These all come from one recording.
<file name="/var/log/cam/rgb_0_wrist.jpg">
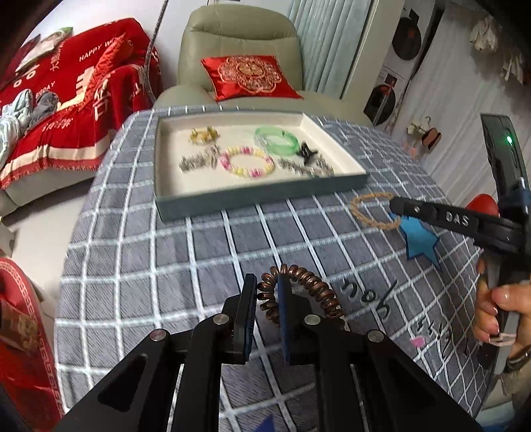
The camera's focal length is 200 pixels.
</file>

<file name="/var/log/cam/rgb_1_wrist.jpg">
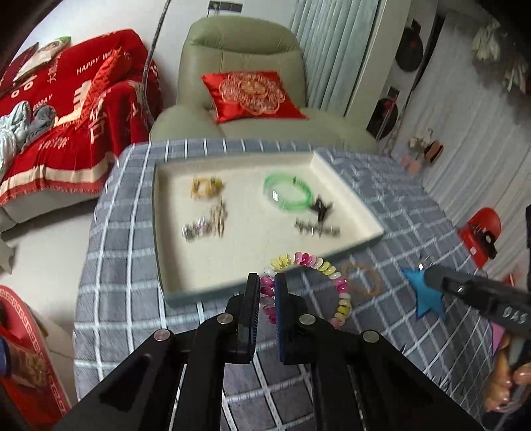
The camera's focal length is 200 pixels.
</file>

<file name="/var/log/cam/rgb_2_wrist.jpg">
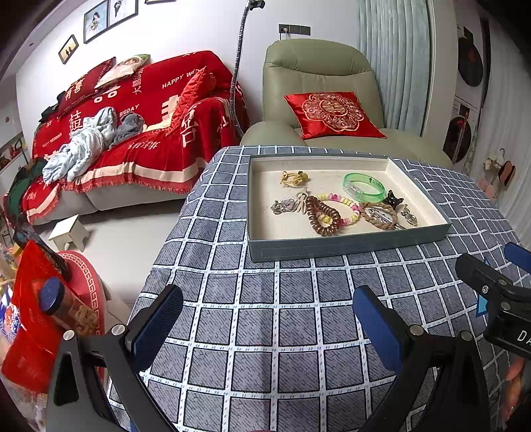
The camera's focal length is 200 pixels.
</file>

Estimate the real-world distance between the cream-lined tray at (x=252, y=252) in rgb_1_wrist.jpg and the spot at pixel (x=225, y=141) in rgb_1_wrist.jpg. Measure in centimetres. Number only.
27.5
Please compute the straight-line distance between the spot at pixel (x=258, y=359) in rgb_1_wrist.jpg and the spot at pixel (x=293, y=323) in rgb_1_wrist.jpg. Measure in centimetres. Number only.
11.5
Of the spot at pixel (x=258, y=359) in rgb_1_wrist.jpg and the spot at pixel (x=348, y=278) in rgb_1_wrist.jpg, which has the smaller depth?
spot at pixel (x=258, y=359) in rgb_1_wrist.jpg
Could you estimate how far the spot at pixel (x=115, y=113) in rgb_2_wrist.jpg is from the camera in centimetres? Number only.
105.1
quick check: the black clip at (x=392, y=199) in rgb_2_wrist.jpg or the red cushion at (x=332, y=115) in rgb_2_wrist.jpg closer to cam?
black clip
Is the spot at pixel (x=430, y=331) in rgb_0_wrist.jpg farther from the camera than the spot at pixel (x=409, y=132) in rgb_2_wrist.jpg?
No.
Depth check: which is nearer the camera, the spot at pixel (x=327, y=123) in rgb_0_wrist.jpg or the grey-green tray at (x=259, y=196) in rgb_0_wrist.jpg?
grey-green tray at (x=259, y=196) in rgb_0_wrist.jpg
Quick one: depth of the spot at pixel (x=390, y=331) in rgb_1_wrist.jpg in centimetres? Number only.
19.2
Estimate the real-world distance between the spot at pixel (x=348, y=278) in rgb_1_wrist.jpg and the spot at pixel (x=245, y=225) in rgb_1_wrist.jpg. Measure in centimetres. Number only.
14.5
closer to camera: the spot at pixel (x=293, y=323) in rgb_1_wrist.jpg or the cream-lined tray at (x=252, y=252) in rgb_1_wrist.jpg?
spot at pixel (x=293, y=323) in rgb_1_wrist.jpg
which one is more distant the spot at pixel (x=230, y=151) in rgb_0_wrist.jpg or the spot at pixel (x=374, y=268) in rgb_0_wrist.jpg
spot at pixel (x=230, y=151) in rgb_0_wrist.jpg
